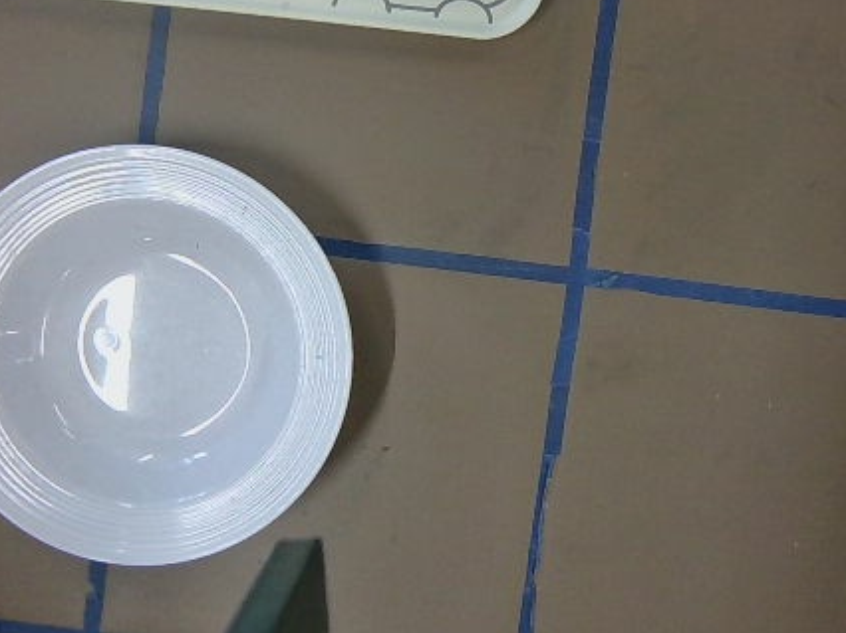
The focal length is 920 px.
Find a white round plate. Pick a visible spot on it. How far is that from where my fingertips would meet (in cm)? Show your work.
Where the fingertips would meet: at (600, 554), depth ≈ 16.0 cm
White round plate: at (138, 350), depth ≈ 50.5 cm
Forward = object depth - fingertip depth = 50.5 - 16.0 = 34.5 cm
Right of the fingertips ≈ -22.7 cm
Down from the fingertips ≈ 1.2 cm
Distance = √(forward² + right² + down²) = √(34.5² + (-22.7)² + 1.2²) = 41.3 cm
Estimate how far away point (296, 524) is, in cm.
51.7
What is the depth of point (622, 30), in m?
0.506
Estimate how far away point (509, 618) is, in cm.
52.0
